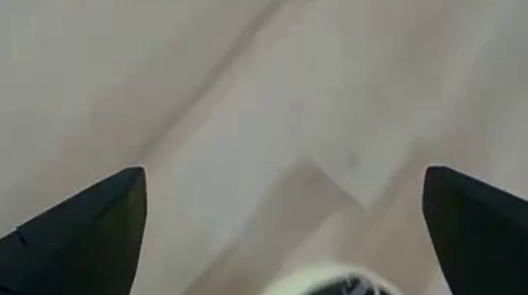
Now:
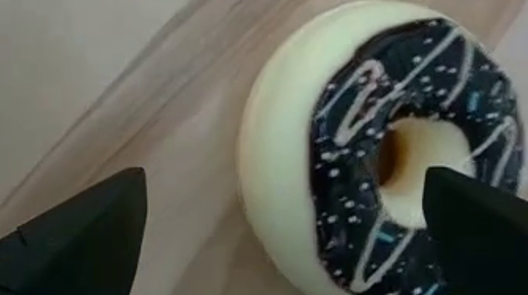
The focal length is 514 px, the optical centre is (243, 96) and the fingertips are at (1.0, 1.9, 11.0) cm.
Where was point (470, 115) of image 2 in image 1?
out of view
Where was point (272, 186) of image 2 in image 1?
out of view
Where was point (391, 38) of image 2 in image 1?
[319, 294]
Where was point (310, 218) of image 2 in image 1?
out of view
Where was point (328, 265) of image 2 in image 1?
out of view
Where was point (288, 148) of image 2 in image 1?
out of view
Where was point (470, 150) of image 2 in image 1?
out of view
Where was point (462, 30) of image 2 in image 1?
[371, 284]
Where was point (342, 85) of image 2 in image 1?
out of view
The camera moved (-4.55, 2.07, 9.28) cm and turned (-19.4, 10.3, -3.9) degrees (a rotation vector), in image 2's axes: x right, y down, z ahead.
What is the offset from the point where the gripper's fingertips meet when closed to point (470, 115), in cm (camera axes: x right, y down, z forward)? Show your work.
In image 1: out of view, so can't triangulate
Depth ≈ 13.0 cm
Right of the camera = (x - centre x) · depth / focal length = (470 - 243) · 13.0 / 514 = 5.7 cm
Down from the camera = (y - centre y) · depth / focal length = (115 - 96) · 13.0 / 514 = 0.5 cm
Offset = (right, down, depth) - fingertips = (5.7, 0.5, 13.0) - (1.0, 1.9, 11.0) = (4.7, -1.4, 2.0) cm
Is that point where the fingertips would close? no
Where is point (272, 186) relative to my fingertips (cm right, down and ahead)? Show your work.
In image 1: out of view, so can't triangulate
Depth ≈ 11.7 cm
Right of the camera = (x - centre x) · depth / focal length = (272 - 243) · 11.7 / 514 = 0.7 cm
Down from the camera = (y - centre y) · depth / focal length = (186 - 96) · 11.7 / 514 = 2.0 cm
Offset = (right, down, depth) - fingertips = (0.7, 2.0, 11.7) - (1.0, 1.9, 11.0) = (-0.3, 0.1, 0.7) cm
Is that point where the fingertips would close? maybe
